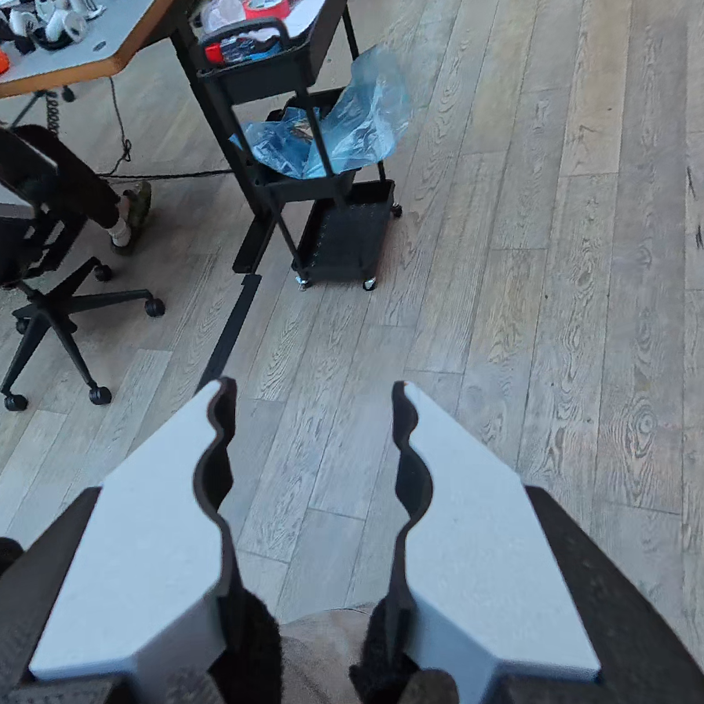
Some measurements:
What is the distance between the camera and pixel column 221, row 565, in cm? 6.9
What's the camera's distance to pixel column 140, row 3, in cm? 123.9
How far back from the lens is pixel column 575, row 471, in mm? 1100
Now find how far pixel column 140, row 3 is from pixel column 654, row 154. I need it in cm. 148.7
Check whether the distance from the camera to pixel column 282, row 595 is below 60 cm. No
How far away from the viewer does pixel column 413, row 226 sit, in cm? 171.3
